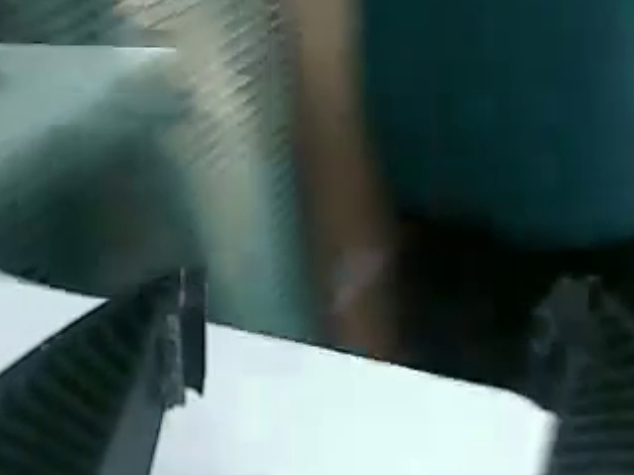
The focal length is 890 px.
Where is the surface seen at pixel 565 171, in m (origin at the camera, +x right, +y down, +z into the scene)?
(0.190, -0.052, 0.699)

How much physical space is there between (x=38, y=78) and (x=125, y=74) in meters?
0.115

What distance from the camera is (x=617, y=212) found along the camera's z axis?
70.2cm

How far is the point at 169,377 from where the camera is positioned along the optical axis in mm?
123

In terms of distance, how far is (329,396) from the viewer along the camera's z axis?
53.0 centimetres

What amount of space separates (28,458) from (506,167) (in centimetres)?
65.8

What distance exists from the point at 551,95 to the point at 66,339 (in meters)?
0.608

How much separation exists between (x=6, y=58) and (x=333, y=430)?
55.2 cm

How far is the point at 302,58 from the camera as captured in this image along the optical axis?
4.156 ft

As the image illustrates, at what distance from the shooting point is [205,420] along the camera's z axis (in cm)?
52.7

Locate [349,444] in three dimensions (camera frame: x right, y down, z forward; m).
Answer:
(0.017, 0.111, 0.498)

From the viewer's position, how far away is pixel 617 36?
0.639m

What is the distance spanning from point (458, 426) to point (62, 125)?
58.3cm

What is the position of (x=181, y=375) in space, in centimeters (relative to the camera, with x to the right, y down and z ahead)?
(-1.9, 1.9, 12.7)

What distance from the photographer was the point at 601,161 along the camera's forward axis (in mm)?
685

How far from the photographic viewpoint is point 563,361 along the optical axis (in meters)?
0.111

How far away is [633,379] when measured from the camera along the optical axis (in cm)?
10.7
